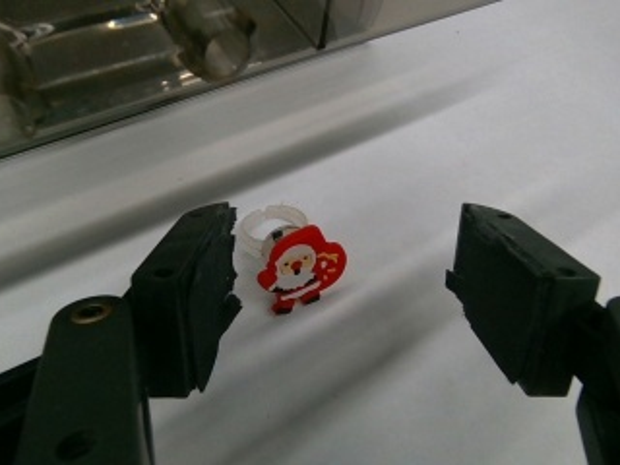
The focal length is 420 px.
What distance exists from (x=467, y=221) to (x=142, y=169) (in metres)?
0.104

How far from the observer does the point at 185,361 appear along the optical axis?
0.072 m

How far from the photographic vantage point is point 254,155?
5.82 inches

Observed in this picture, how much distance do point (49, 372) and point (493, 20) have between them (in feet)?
0.771

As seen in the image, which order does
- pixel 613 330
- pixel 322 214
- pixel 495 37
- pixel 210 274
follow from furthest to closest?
pixel 495 37 > pixel 322 214 > pixel 210 274 > pixel 613 330

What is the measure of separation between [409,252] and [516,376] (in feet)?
0.193

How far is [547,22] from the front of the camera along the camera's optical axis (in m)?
0.212

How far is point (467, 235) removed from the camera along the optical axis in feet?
0.304

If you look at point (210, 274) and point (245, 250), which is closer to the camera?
point (210, 274)

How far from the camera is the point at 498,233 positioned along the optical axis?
3.23 inches

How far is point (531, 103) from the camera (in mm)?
176

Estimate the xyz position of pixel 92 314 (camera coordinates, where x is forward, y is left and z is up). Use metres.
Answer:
(0.068, 0.035, -0.013)

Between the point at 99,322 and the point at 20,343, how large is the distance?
0.197ft

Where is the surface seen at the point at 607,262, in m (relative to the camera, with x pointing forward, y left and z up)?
(0.135, -0.097, -0.010)

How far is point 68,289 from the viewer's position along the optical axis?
116 mm

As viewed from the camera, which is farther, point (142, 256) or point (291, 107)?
point (291, 107)

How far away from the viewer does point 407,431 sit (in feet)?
0.337
